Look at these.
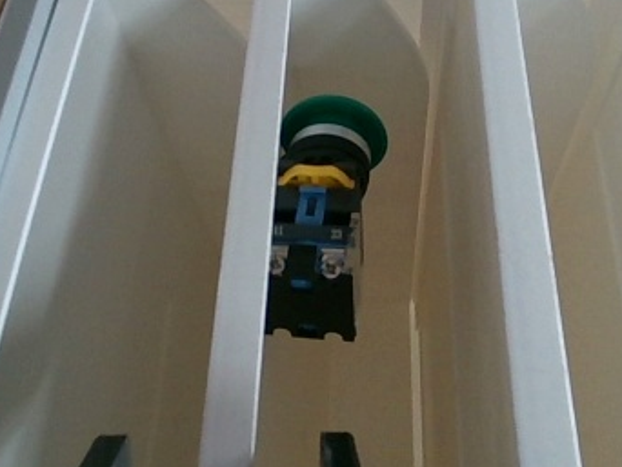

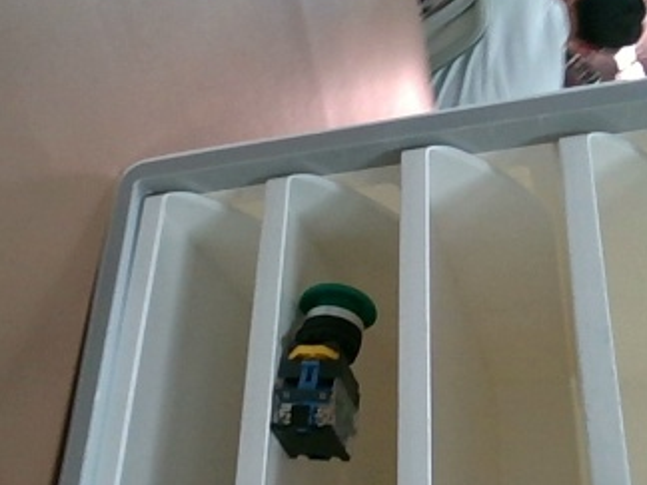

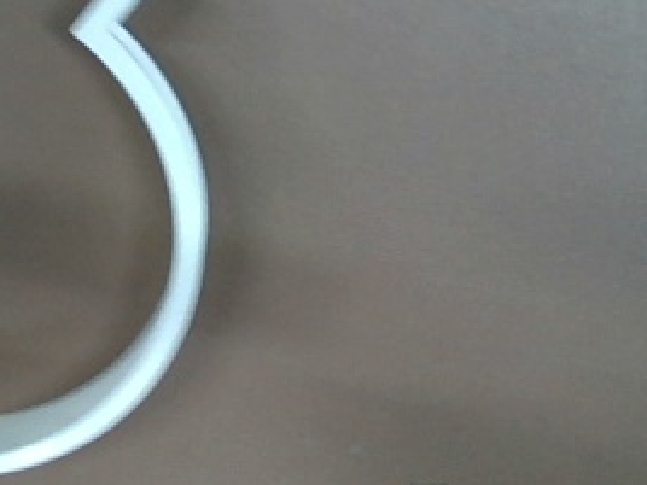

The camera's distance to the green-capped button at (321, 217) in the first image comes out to 20.5 cm.
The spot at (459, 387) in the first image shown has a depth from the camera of 22.8 cm.
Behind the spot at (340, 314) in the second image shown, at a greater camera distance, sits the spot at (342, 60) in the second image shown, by 49.4 cm.
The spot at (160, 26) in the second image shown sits 44.9 cm from the camera.
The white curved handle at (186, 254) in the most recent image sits 26.6 cm from the camera.
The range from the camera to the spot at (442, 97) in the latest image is 27.9 cm.
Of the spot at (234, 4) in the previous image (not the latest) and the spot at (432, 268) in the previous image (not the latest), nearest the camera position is the spot at (432, 268) in the previous image (not the latest).
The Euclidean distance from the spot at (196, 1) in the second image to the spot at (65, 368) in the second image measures 27.0 cm.
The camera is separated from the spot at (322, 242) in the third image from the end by 20.0 cm.
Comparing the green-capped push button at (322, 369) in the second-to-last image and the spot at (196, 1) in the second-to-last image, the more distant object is the spot at (196, 1) in the second-to-last image.
